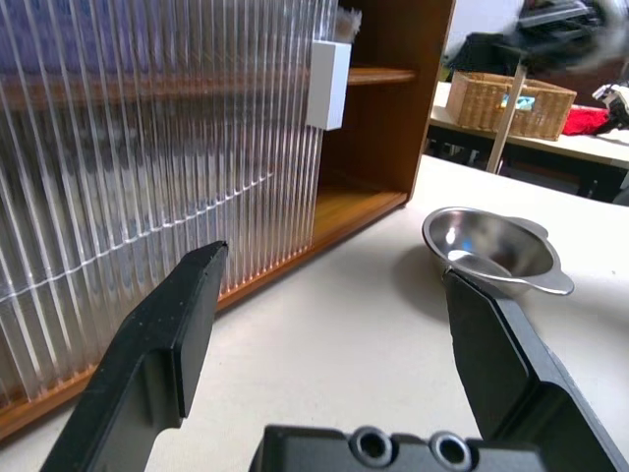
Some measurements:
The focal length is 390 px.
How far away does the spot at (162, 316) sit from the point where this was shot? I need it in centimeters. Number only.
7.3

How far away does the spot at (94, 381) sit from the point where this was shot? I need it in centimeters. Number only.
6.3

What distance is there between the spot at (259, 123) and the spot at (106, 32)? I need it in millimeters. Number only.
106

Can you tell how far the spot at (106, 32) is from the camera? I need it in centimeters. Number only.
16.6

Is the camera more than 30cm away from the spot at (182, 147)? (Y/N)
N

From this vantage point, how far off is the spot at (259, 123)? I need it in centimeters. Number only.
25.6

